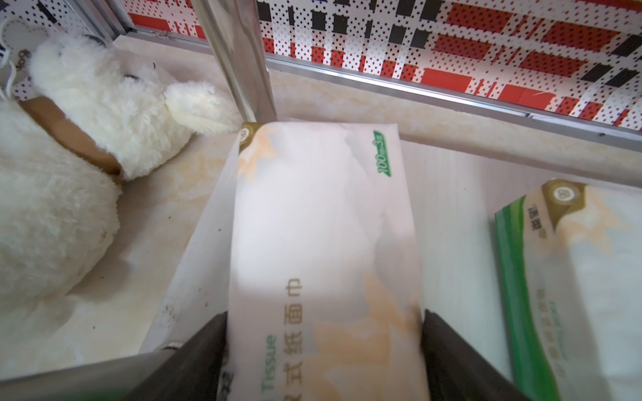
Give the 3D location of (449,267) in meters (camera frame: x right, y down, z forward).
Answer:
(0.082, 0.043, 0.147)

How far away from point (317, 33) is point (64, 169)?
0.321 metres

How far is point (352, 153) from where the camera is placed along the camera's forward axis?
0.112 meters

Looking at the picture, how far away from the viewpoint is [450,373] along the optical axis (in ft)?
0.235

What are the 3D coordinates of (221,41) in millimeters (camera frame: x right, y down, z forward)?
(-52, -74, 114)

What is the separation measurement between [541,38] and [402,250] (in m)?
0.358

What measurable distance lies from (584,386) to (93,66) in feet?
1.084

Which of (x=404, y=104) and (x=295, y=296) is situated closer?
(x=295, y=296)

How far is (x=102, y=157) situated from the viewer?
17.8 centimetres

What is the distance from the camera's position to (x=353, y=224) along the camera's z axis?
9.6 centimetres

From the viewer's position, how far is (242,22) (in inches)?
4.41

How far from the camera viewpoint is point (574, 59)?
28.4cm

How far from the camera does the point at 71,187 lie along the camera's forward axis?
0.158 m

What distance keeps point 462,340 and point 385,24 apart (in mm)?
348

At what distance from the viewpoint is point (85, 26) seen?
13.28 inches

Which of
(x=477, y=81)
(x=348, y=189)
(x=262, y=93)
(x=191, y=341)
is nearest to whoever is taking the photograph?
(x=191, y=341)
